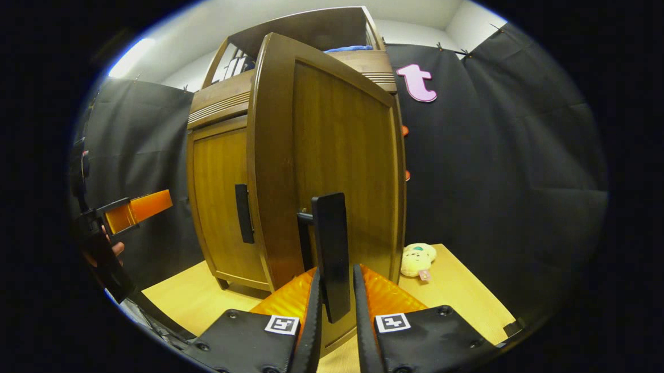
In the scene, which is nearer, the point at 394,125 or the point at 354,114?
the point at 354,114

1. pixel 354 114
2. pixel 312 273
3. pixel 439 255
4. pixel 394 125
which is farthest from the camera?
pixel 439 255

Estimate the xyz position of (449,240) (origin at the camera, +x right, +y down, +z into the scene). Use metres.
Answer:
(0.665, 0.346, 0.829)

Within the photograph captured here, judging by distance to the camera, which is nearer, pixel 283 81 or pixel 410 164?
pixel 283 81

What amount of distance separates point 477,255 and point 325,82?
1.210 metres

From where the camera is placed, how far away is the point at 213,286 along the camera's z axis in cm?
46.8

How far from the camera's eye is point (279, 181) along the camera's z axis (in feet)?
0.488

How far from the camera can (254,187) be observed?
0.135 meters

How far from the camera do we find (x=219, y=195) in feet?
1.289

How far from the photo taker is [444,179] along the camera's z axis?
0.837 metres

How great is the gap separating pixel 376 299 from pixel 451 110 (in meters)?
1.121

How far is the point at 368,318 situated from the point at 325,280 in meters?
0.058

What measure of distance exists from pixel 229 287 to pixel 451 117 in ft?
4.581

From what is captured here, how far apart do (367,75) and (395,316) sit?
42.1 centimetres

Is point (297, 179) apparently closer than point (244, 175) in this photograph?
Yes

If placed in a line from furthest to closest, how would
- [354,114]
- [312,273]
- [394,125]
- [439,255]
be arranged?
1. [439,255]
2. [394,125]
3. [354,114]
4. [312,273]

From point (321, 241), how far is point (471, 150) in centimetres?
105.2

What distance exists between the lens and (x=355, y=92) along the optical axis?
0.237 m

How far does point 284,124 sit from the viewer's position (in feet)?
0.491

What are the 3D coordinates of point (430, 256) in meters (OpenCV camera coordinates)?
(0.416, 0.333, 0.636)

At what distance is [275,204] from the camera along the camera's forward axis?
0.479 ft

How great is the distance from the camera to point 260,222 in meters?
0.137

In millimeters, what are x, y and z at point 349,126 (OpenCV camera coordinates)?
(23, -89, 226)
